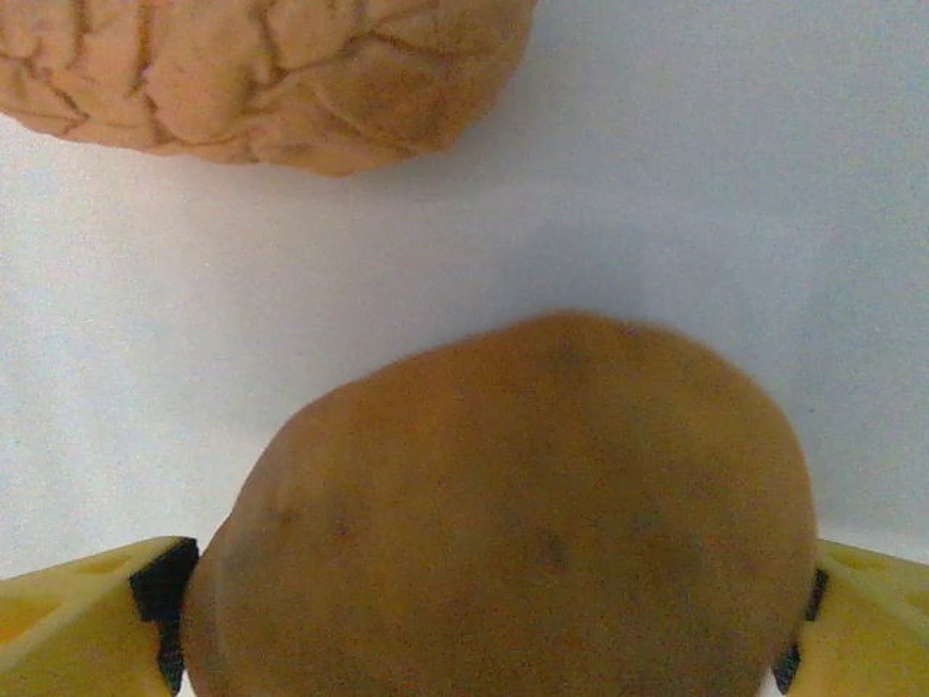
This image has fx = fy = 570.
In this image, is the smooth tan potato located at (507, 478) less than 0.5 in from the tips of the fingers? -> No.
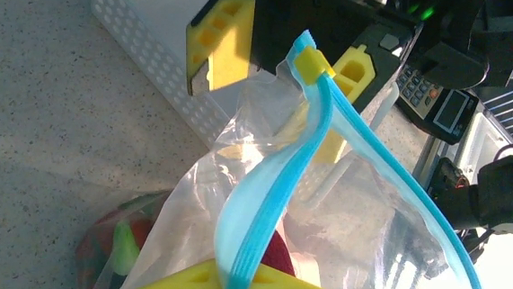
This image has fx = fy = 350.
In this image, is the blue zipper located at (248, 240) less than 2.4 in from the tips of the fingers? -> Yes.
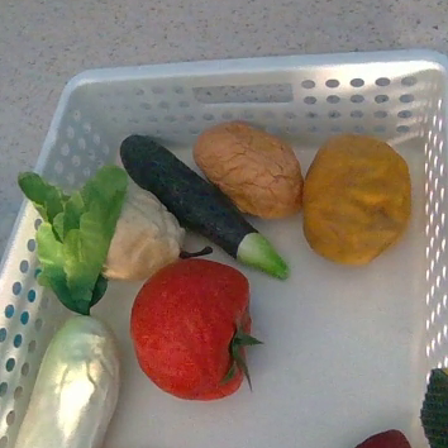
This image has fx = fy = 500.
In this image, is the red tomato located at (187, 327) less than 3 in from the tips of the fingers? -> No.
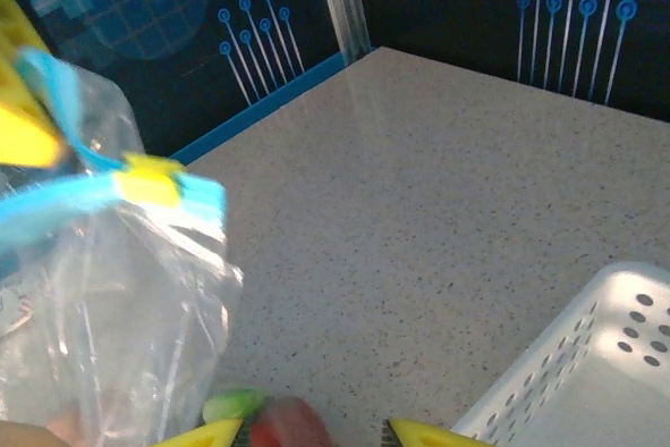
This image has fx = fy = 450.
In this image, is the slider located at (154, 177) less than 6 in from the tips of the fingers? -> Yes.
